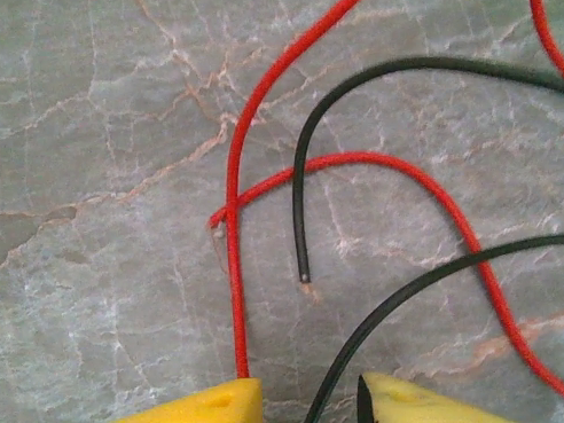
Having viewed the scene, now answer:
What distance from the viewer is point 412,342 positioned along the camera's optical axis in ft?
0.420

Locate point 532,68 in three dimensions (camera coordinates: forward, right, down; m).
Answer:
(0.140, 0.079, -0.045)

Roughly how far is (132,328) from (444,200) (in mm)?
101

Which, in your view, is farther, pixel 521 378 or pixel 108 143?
pixel 108 143

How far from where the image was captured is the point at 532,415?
0.398ft

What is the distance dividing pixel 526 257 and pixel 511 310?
0.054ft

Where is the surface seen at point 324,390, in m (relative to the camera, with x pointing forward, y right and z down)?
(0.125, 0.012, 0.051)

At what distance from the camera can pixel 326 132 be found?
14.2 cm

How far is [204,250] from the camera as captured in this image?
138 mm

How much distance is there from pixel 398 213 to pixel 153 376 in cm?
8.8

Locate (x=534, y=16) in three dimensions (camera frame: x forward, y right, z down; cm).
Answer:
(14.3, 8.1, -6.3)

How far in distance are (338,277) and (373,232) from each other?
0.057ft

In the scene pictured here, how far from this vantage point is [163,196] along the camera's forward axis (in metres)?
0.142

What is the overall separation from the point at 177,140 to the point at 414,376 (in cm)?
10.2

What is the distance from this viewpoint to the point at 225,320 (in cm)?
13.4

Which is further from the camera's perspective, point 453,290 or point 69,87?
point 69,87

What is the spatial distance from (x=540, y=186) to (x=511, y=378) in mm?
58

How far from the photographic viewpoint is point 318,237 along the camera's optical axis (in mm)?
136

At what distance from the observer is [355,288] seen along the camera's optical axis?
0.433ft

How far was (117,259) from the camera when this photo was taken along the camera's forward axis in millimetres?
140
